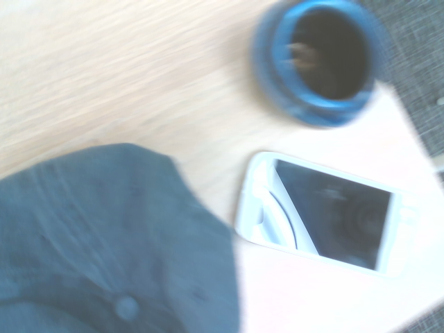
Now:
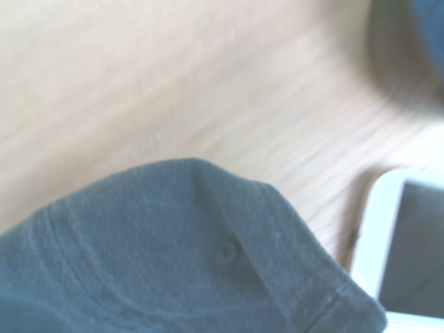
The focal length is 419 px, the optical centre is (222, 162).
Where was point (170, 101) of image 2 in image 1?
[135, 99]
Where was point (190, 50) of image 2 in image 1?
[150, 70]
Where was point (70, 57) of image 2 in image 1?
[79, 69]
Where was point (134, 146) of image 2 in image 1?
[111, 123]
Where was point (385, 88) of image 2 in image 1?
[267, 104]
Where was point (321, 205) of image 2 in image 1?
[223, 171]
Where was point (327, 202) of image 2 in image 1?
[227, 170]
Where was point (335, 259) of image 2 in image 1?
[229, 206]
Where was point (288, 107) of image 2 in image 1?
[207, 109]
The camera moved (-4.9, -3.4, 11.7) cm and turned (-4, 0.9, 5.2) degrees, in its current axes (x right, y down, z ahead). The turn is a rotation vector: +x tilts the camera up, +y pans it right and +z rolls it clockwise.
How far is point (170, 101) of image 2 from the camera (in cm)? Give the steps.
Same point in image 1: (135, 99)
Lens distortion: small
With the camera's turn undone = (135, 99) rotated by (4, -0.9, -5.2) degrees = (120, 77)
Shift in x = 120 − 170 = -50 px
Pixels from centre = 120 − 222 = -102 px
Depth = (focal length × move right − pixels from centre × move ahead) / shift = (419 × (-4.9) − (-102) × 11.7) / (-50) = (-2053.1 − (-1193.4)) / (-50) = -859.7 / (-50) = 17.2 cm
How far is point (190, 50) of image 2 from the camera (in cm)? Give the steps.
Same point in image 1: (150, 70)
Lens distortion: small
With the camera's turn undone = (150, 70) rotated by (4, -0.9, -5.2) degrees = (132, 46)
Shift in x = 132 − 190 = -58 px
Pixels from centre = 132 − 222 = -90 px
Depth = (focal length × move right − pixels from centre × move ahead) / shift = (419 × (-4.9) − (-90) × 11.7) / (-58) = (-2053.1 − (-1053)) / (-58) = -1000.1 / (-58) = 17.2 cm
